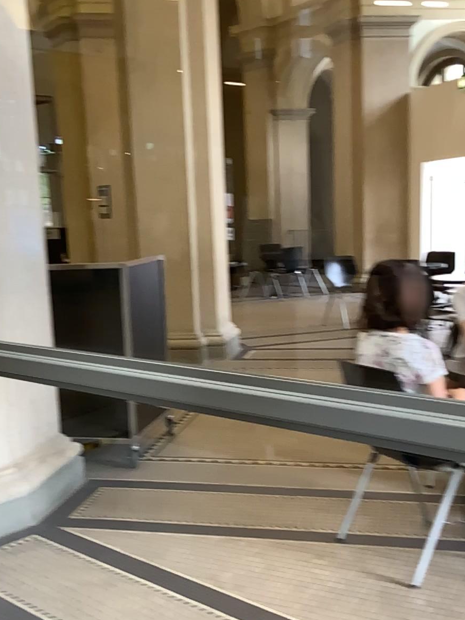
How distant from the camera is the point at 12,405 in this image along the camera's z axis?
4.08 m

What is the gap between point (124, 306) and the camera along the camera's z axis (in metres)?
4.85

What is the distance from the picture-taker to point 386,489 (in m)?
4.33

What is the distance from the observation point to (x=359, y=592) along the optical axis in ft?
10.4

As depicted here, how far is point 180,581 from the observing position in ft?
10.9

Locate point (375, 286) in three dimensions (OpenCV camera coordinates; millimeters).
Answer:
(543, -88, 3279)

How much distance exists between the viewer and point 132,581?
3322mm

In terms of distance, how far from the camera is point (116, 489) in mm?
4403

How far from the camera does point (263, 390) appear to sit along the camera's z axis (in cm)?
137

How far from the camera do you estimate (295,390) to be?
4.37ft

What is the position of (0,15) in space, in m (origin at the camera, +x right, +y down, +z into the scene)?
(-1.11, -1.41, 4.07)

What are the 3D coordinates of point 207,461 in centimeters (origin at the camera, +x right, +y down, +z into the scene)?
(-14, 87, 481)
